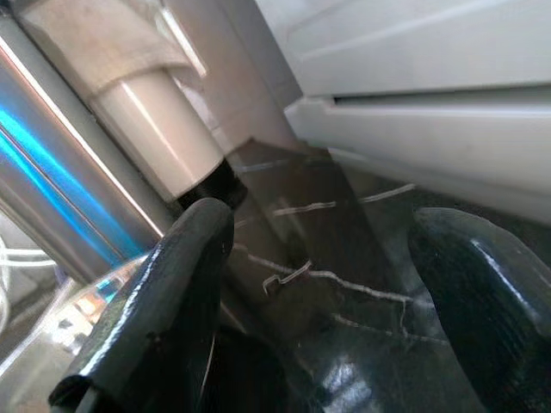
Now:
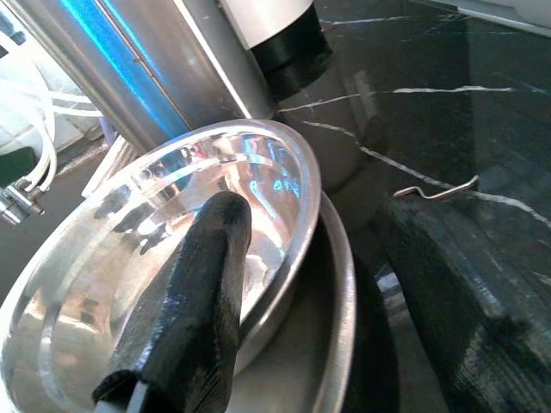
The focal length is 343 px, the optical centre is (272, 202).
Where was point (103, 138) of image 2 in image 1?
[56, 285]
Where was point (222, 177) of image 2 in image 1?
hidden
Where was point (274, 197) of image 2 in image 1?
hidden
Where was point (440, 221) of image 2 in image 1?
on the gripper
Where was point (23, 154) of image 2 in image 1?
out of view
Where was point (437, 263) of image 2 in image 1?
on the gripper
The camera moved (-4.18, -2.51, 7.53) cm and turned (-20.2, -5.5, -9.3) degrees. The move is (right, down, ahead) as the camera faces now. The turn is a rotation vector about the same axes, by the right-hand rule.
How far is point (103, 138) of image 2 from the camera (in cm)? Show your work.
Match in image 1: (56, 285)
Lens distortion: small
Corrected for the turn = (56, 285) rotated by (20.2, 5.5, 9.3) degrees = (100, 130)
Shift in y = 130 − 138 = -8 px, too small to triangulate
Depth by eye ≈ 44.8 cm
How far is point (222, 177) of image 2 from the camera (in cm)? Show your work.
Match in image 1: hidden, so can't triangulate
Depth by eye ≈ 18.7 cm
